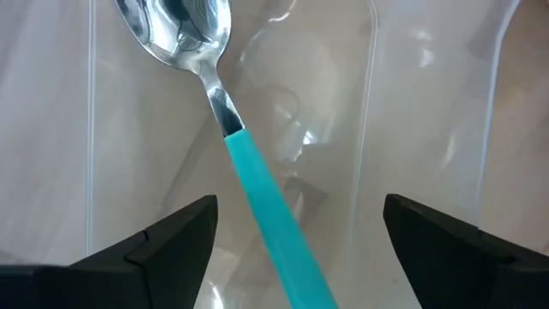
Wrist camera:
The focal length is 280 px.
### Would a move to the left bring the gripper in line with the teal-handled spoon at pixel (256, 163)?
yes

